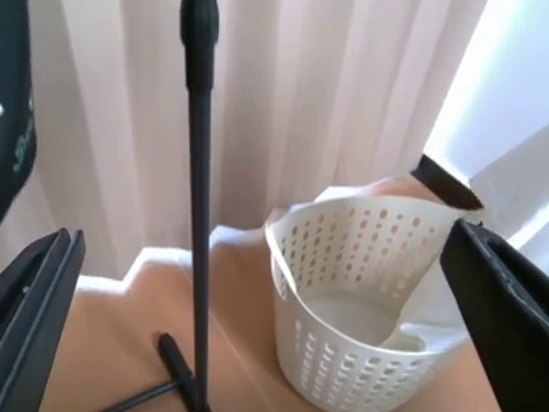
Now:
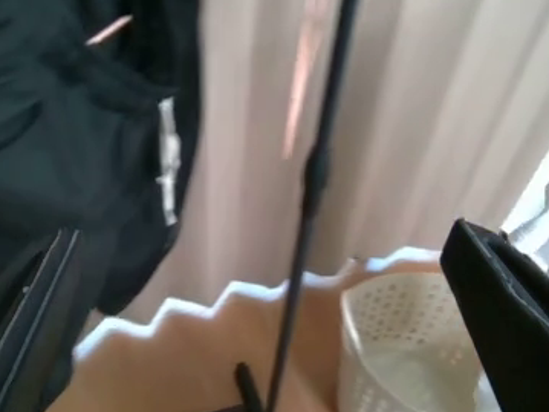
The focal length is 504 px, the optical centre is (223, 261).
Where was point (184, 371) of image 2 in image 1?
[99, 355]
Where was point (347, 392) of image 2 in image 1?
[288, 345]
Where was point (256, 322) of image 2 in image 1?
[177, 288]
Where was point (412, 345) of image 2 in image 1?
[350, 284]
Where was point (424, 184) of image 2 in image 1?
[339, 106]
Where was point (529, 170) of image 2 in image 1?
[446, 82]
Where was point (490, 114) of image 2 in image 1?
[398, 13]
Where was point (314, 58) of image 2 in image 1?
out of view
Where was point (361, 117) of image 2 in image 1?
[257, 22]
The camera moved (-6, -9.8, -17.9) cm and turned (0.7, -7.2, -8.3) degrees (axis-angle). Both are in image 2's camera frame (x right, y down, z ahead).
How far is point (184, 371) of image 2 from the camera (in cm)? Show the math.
In image 1: (99, 355)
Lens distortion: small
With the camera's turn undone = (99, 355) rotated by (-0.7, 7.2, 8.3) degrees = (152, 345)
Disparity in x = 152 − 184 = -32 px
Pixels from centre = 152 − 223 = -71 px
Depth = (focal length × move right − pixels from centre × move ahead) / disparity = (504 × (-6) − (-71) × (-17.9)) / (-32) = (-3024 − 1270.9) / (-32) = -4294.9 / (-32) = 134.2 cm
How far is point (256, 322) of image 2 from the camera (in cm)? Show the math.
In image 1: (177, 288)
Lens distortion: small
With the camera's turn undone = (177, 288) rotated by (-0.7, 7.2, 8.3) degrees = (236, 292)
Disparity in y = 292 − 322 = -30 px
Pixels from centre = 292 − 261 = 31 px
Depth = (focal length × move down − pixels from centre × move ahead) / disparity = (504 × (-9.8) − 31 × (-17.9)) / (-30) = (-4939.2 − (-554.9)) / (-30) = -4384.3 / (-30) = 146.1 cm
